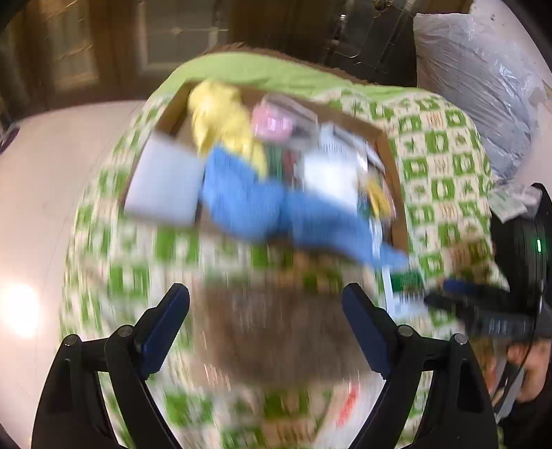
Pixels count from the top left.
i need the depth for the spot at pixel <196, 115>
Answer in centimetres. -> It's 20.2 cm away.
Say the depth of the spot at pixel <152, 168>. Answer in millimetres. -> Maybe 169 mm.
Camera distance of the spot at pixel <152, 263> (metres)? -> The spot at pixel <152, 263> sits about 0.175 m away.
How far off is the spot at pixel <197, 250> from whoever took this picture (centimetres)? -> Estimated at 19.5 cm.
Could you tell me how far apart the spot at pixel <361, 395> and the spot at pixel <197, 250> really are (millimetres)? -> My estimate is 230 mm.
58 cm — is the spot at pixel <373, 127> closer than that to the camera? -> yep
